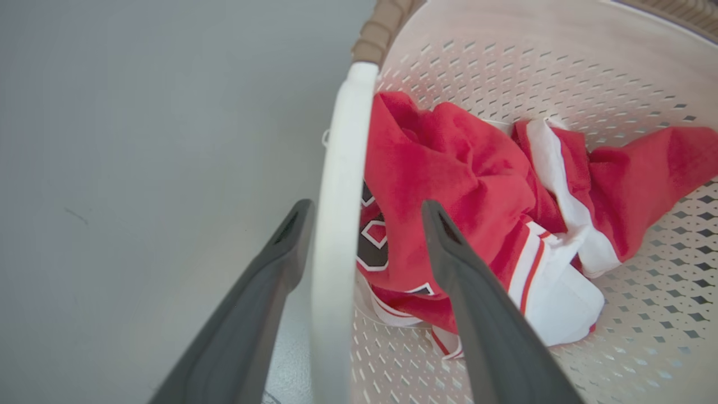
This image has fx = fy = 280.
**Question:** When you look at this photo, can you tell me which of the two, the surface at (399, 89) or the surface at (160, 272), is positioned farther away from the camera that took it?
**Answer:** It's the surface at (160, 272).

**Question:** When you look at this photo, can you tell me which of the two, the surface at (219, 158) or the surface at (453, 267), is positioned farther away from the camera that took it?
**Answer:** It's the surface at (219, 158).

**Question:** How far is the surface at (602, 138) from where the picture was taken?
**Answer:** About 18.9 centimetres from the camera.

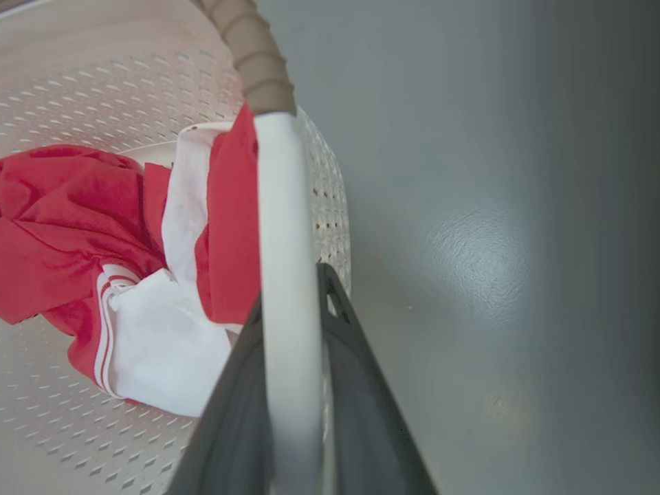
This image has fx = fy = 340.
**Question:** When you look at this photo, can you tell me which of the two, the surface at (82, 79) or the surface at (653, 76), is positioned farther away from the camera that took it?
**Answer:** It's the surface at (653, 76).

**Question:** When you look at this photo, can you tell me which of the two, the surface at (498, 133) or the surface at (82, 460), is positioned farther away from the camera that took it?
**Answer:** It's the surface at (498, 133).

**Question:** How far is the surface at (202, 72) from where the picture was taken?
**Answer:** About 16.0 centimetres from the camera.

